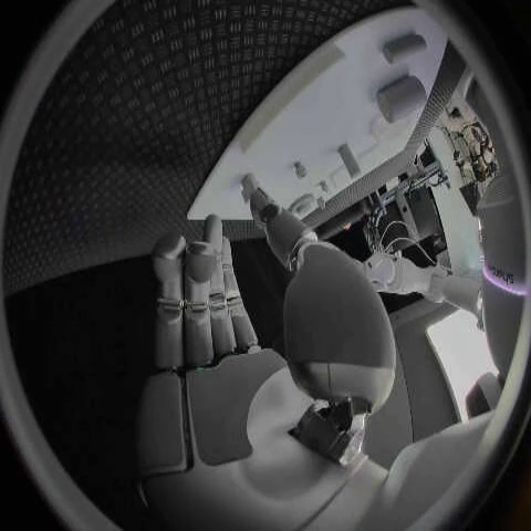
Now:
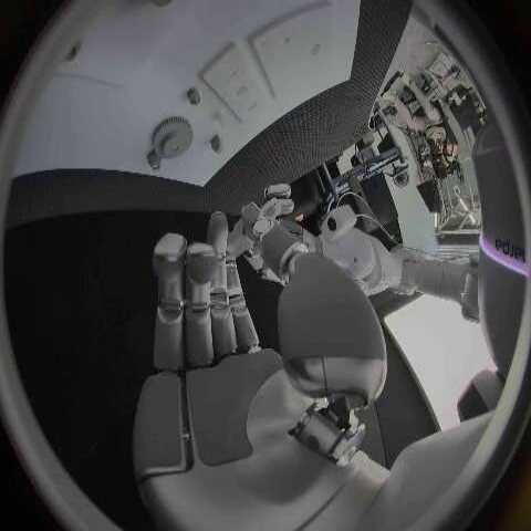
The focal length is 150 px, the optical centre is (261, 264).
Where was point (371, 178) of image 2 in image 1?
[415, 190]
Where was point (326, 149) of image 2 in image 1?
[380, 182]
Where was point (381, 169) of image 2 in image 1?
[423, 183]
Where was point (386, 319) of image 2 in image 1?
[428, 326]
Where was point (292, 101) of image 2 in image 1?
[367, 171]
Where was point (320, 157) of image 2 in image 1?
[374, 187]
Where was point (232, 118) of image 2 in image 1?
[333, 188]
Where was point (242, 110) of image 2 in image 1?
[341, 184]
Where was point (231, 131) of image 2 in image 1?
[329, 192]
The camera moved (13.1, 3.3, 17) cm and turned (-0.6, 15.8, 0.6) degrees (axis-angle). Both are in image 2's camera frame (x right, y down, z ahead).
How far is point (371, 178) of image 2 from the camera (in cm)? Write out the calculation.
Match in image 1: (415, 190)
Lens distortion: too large to triangulate
Estimated depth ~ 88.3 cm
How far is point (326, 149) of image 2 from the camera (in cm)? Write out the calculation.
Match in image 1: (380, 182)
Lens distortion: too large to triangulate
Estimated depth ~ 45.7 cm
